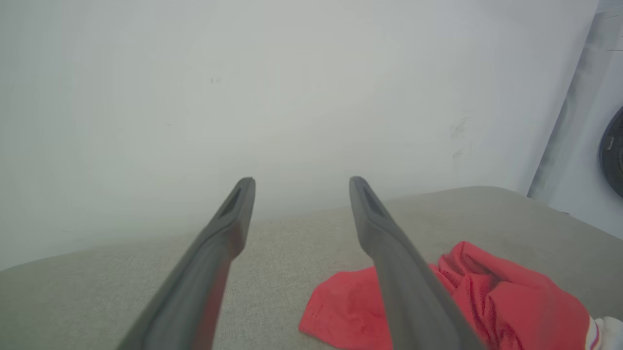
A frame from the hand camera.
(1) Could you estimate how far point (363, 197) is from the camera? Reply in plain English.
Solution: About 3.5 in from the camera.
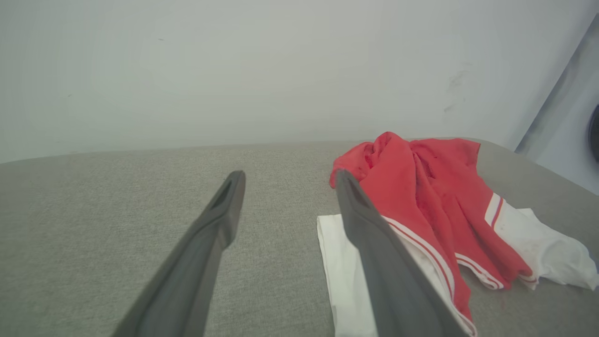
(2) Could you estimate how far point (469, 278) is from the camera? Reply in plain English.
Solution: About 8.5 in from the camera.
